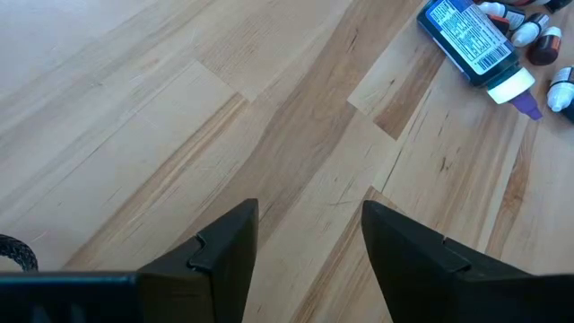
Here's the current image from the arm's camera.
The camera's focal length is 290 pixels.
The left-right offset of the blue-labelled bottle @ (471, 37) with respect to the end effector is 125 mm to the right.
The approach depth from the fingertips to the blue-labelled bottle @ (471, 37) is about 138 mm.
